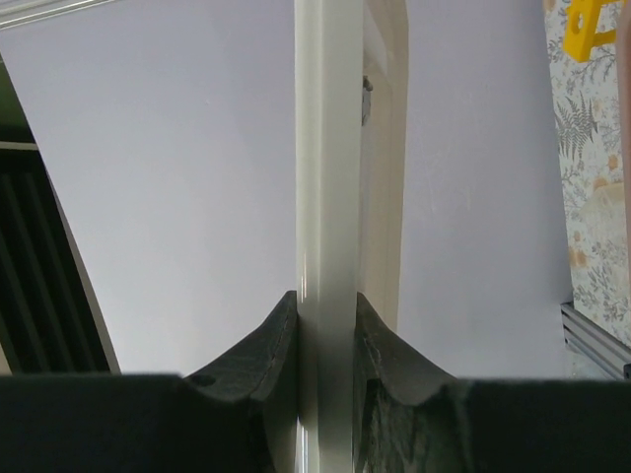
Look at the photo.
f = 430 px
Query: Say the depth of the surface at [438, 118]. (in millimeters) Digits only.
Result: 755
Query: What's the z-distance of the surface at [629, 56] from the camera (millimeters)? Digits only.
Result: 280
Query: Which one is closer up, the surface at [196, 342] or the surface at [466, 172]?
Result: surface at [466, 172]
Query: The surface at [466, 172] and the surface at [499, 30]: distance (millimeters)? Digits only.
Result: 245
Query: distance camera the surface at [41, 106]
(in millimeters) Digits only.
Result: 820
